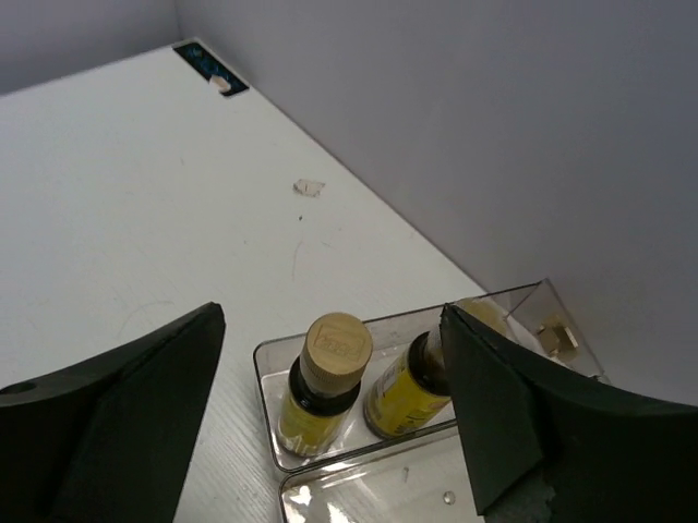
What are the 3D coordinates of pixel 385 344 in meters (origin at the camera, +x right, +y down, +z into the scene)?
(0.029, 0.061, 0.338)

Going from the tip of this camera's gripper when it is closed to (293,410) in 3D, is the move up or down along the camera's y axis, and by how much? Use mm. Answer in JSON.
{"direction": "down", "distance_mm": 56}

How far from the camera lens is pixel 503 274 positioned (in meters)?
0.367

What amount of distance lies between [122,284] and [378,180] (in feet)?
0.808

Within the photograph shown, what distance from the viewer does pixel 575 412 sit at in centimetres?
6.4

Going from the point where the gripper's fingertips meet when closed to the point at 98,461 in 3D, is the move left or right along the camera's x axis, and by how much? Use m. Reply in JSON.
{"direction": "left", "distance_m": 0.040}

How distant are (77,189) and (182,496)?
0.276 meters

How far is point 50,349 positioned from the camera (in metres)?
0.298

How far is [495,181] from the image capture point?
0.327 metres

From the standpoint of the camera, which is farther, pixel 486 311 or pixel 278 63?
pixel 278 63

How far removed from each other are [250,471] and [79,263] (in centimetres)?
21.1

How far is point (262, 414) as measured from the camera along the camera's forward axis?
29.9 centimetres

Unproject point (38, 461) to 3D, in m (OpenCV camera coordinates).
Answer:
(-0.047, 0.029, 0.064)

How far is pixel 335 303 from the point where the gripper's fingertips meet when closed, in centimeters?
20.9

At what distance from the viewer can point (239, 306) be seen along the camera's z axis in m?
0.341

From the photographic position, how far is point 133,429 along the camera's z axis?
91mm

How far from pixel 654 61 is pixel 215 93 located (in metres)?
0.411

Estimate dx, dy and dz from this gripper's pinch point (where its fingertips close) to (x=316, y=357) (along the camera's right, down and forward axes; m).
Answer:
(-0.007, 0.019, 0.020)

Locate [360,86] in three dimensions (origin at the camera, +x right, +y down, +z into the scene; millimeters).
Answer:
(10, -161, 377)

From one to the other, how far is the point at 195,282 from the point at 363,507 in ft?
0.686

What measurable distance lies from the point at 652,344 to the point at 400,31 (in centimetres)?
29.3

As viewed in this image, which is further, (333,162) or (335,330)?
(333,162)

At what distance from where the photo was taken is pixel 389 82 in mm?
350

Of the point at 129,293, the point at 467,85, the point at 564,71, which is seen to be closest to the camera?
the point at 564,71

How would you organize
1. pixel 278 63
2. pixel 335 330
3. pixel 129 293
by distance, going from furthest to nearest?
1. pixel 278 63
2. pixel 129 293
3. pixel 335 330

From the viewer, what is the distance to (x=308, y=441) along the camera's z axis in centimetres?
24.0

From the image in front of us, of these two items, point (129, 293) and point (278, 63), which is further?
point (278, 63)
